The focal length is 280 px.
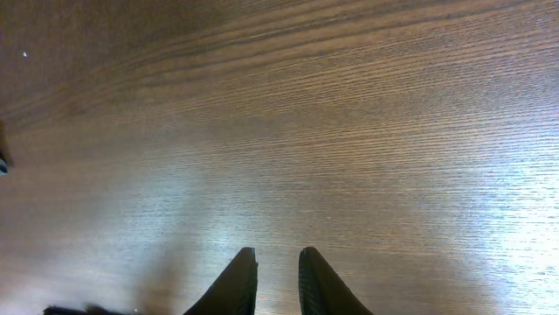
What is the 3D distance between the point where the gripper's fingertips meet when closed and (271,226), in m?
0.19

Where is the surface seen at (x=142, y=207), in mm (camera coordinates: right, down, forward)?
(-159, 61, 335)

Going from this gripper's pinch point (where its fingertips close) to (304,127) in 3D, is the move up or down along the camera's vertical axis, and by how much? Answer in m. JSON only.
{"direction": "up", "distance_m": 0.059}

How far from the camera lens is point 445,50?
18.5 centimetres

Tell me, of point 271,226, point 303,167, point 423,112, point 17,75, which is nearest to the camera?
point 423,112

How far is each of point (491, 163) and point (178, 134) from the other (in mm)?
264

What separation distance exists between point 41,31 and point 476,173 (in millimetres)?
430

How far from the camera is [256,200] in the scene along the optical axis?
27.7 centimetres

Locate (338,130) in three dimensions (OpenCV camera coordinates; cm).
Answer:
(4.9, -2.0, 22.7)

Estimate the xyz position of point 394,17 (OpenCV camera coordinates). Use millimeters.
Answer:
(79, -93, 189)

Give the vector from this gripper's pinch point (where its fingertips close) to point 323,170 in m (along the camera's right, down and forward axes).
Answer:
(0.040, -0.023, 0.148)

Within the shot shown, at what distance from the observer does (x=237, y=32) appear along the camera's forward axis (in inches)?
8.97

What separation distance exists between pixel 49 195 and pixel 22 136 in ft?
0.28

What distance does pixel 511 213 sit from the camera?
0.20m

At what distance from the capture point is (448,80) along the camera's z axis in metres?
0.19

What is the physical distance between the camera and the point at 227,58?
238mm

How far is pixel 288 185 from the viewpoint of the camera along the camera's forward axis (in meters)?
0.26

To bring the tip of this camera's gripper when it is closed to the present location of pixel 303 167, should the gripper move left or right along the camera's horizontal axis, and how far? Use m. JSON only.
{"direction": "right", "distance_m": 0.023}

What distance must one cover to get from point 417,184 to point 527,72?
0.10 m

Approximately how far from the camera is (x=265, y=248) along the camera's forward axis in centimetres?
29.3

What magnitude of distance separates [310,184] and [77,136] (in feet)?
0.93

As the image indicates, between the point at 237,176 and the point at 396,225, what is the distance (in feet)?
0.49

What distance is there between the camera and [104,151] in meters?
0.33

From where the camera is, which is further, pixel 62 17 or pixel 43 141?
pixel 43 141

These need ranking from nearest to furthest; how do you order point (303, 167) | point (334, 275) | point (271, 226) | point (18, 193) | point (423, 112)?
1. point (334, 275)
2. point (423, 112)
3. point (303, 167)
4. point (271, 226)
5. point (18, 193)

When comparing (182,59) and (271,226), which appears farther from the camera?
(271,226)
